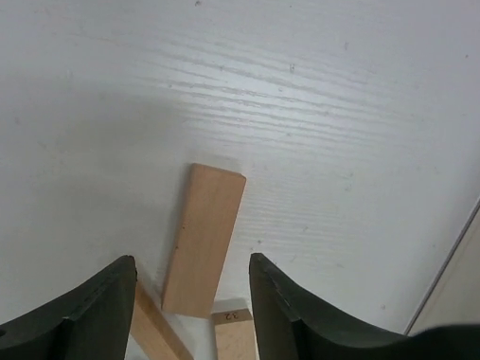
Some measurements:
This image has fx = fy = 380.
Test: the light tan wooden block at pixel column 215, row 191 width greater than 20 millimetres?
yes
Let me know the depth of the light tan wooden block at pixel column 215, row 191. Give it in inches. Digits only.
8
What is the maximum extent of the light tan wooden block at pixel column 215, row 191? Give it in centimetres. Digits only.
9
